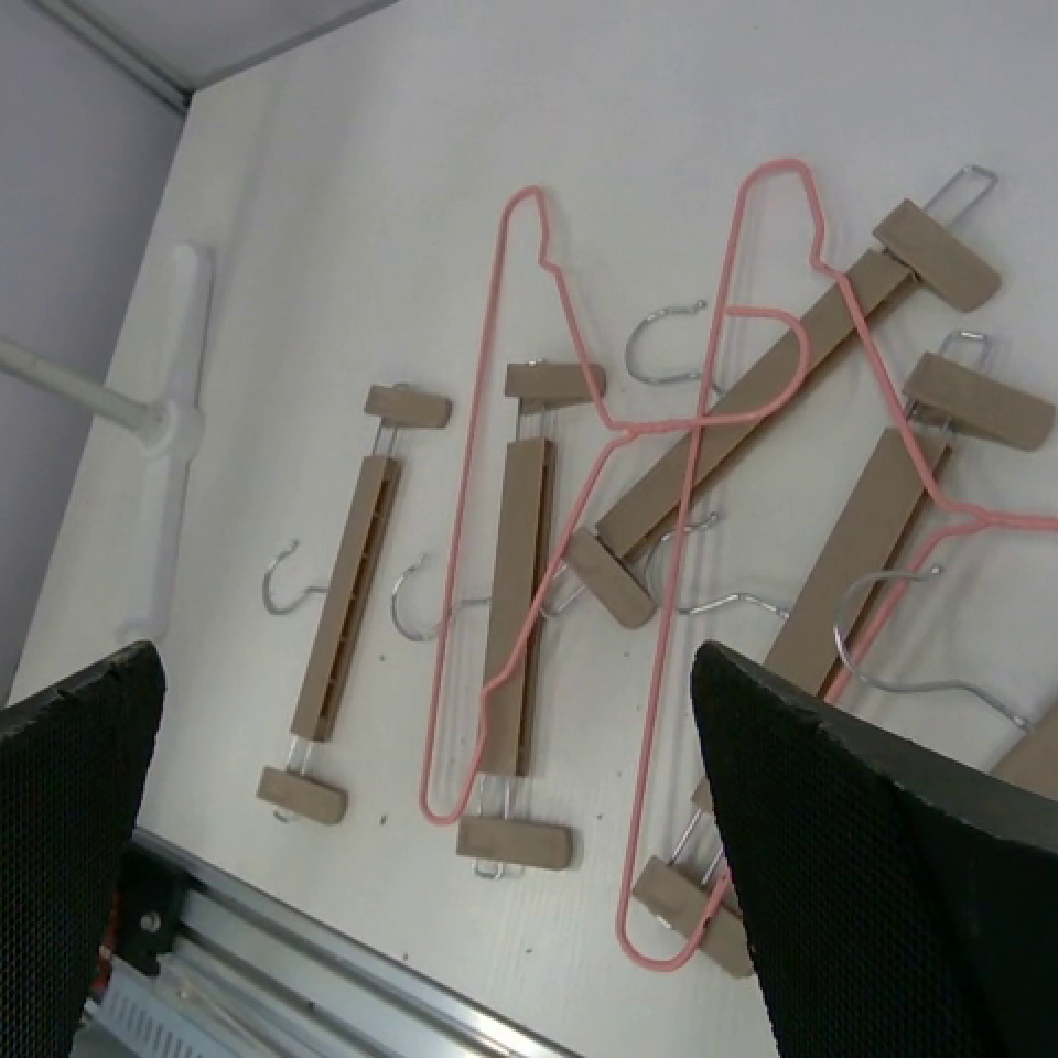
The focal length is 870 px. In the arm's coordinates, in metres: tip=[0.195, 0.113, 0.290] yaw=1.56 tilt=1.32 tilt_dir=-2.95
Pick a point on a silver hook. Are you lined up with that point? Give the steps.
Silver hook: at (882, 574)
Spot straight below the gripper: (839, 787)
Gap right in the picture ≈ 0.034 m
Gap up in the picture ≈ 0.081 m
Picture right, in the arm's axes = (cos(yaw), sin(yaw)) = (cos(1.56), sin(1.56)) = (0.011, 1.000)
Picture up, in the arm's axes = (-sin(yaw), cos(yaw)) = (-1.000, 0.011)
Move = gap right × picture right + gap up × picture up = 0.034 × (0.011, 1.000) + 0.081 × (-1.000, 0.011) = (-0.081, 0.035) m
Target = tip + move = (0.195, 0.113) + (-0.081, 0.035) = (0.114, 0.148) m
Distance to move = √((-0.081)² + 0.035²) = 0.088 m
Lined up (within 0.02 m)? 0.088 ≥ 0.02, so no
